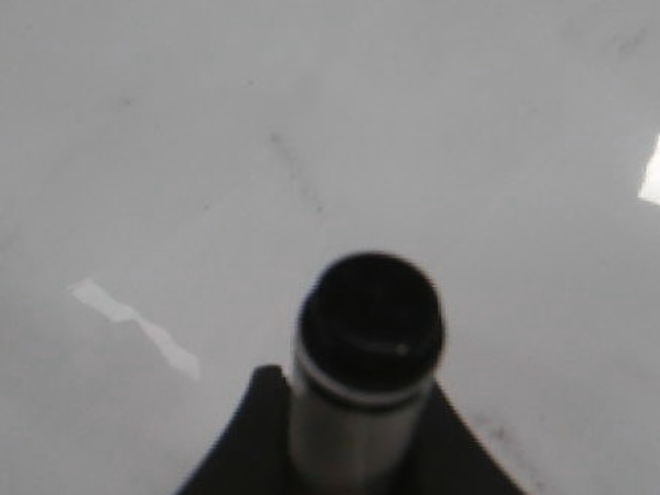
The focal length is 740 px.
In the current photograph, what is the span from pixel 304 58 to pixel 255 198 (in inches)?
1.67

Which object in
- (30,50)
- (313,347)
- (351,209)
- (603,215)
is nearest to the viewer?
(313,347)

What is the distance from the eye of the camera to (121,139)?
220 mm

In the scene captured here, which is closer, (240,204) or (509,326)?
(509,326)

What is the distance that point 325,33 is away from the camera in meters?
0.205

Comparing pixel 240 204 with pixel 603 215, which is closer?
pixel 603 215

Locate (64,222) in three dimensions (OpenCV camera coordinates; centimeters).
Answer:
(-7.8, -0.7, 21.8)

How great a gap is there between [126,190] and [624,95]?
13.6 cm

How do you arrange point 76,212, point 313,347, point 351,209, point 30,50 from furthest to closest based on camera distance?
point 30,50, point 76,212, point 351,209, point 313,347

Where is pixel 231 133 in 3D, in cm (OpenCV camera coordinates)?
(-2.8, -3.2, 20.7)

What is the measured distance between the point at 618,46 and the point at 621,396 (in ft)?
0.270

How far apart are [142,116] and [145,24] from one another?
0.032 meters

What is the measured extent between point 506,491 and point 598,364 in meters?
0.091

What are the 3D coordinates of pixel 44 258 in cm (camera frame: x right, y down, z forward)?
(-8.3, 0.3, 21.6)

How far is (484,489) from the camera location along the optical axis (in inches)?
3.11

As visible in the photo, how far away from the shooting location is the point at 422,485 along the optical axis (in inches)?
3.16

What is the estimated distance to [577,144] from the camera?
0.571ft

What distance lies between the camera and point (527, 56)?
184 millimetres

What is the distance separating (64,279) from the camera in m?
0.212

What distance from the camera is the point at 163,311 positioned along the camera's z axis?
19.9 cm

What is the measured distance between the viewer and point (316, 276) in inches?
7.39

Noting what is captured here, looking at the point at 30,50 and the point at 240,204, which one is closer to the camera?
the point at 240,204

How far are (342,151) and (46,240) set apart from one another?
3.66 inches
